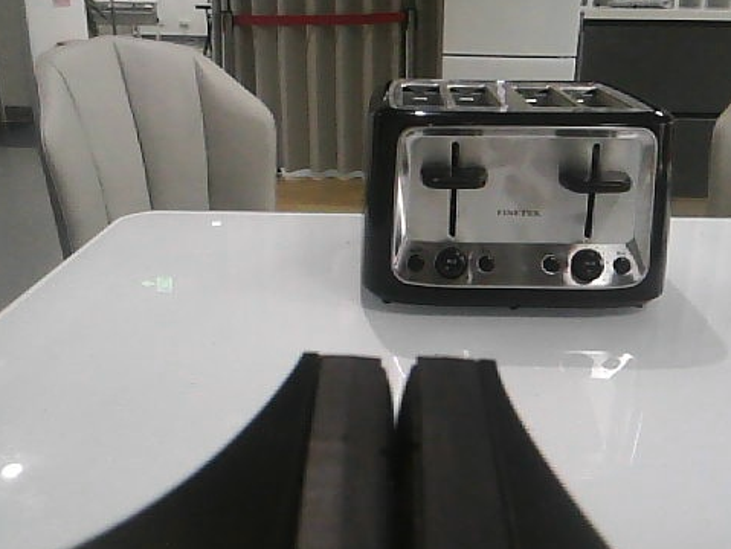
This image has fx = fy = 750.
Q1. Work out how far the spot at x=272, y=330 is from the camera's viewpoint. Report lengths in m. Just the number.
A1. 0.62

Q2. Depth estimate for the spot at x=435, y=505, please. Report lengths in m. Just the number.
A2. 0.08

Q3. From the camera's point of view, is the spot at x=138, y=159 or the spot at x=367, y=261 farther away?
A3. spot at x=138, y=159

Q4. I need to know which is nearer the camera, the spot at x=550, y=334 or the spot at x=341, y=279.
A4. spot at x=550, y=334

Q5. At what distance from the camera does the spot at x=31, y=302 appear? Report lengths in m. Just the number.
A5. 0.68

